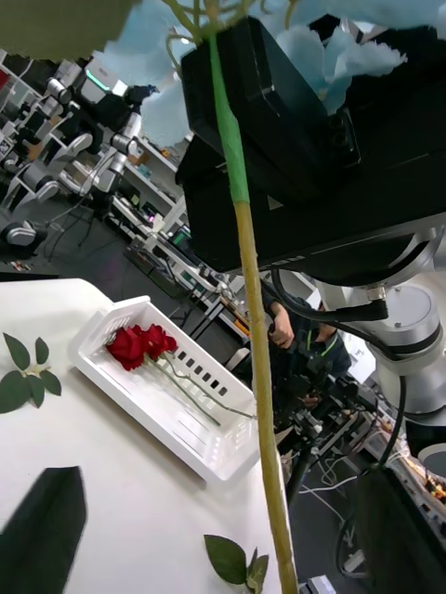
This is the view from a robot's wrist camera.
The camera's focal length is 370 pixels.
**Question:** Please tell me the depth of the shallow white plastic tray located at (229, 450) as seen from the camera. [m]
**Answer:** Approx. 0.707 m.

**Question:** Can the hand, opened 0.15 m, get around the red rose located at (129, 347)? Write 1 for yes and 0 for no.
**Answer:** 1

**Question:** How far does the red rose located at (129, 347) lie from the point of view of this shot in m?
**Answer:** Approx. 0.730 m.

